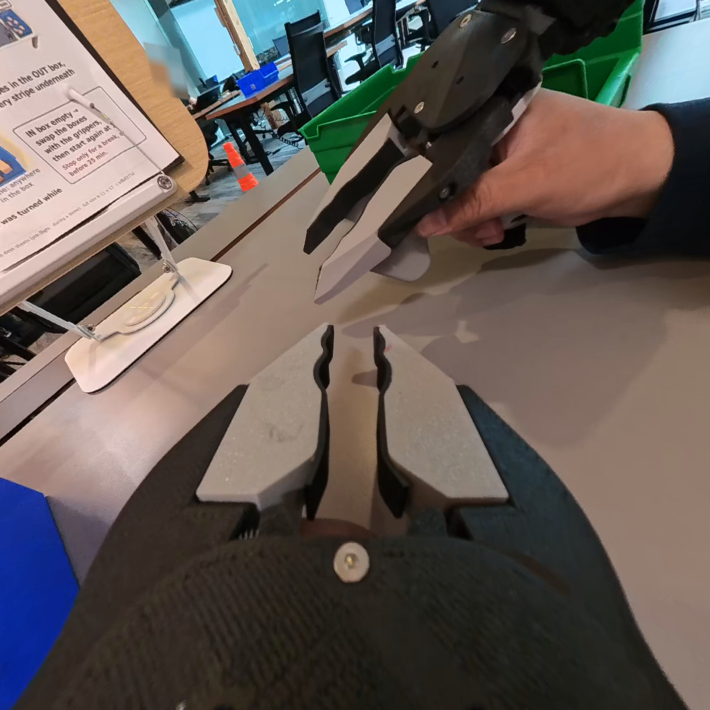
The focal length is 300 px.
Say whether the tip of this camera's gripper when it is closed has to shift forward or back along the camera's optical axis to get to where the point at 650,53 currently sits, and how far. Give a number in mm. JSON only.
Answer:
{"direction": "forward", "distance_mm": 246}

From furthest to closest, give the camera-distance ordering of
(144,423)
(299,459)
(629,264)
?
(144,423)
(629,264)
(299,459)

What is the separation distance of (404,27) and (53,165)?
18.682 feet

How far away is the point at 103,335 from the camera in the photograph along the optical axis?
401 millimetres

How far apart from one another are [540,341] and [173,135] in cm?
39.0

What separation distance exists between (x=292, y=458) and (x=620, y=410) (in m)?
0.17

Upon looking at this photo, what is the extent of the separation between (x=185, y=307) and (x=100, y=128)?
18.3 centimetres

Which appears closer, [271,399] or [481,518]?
[481,518]

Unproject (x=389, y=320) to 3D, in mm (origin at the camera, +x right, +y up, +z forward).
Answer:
(29, 29, 249)

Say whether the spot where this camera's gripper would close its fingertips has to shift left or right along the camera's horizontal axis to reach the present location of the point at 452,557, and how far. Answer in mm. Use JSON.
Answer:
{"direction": "right", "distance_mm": 17}

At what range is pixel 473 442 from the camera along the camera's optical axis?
7.6 centimetres

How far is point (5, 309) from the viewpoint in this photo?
0.25 m

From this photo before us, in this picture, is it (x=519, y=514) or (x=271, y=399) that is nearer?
(x=519, y=514)

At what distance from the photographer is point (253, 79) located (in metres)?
2.39

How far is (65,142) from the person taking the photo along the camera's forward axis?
257mm

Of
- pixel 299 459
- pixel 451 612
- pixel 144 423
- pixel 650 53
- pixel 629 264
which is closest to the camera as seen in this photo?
pixel 451 612

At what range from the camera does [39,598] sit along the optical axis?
0.16 m

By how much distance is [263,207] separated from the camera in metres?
0.54

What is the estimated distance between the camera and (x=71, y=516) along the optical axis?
0.757 ft

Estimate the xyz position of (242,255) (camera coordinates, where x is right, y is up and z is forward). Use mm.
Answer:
(-164, 146, 436)

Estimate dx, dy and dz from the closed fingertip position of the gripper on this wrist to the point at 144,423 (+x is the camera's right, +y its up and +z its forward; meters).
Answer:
(-0.193, -0.077, 0.120)

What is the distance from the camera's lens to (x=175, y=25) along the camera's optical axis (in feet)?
16.18

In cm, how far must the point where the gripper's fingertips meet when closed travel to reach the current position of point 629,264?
20.2

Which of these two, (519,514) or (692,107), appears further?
(692,107)

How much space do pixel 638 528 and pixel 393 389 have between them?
0.12 m

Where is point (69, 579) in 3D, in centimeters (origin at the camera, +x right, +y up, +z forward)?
(-18.1, -14.2, 18.9)

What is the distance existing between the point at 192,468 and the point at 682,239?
0.27m
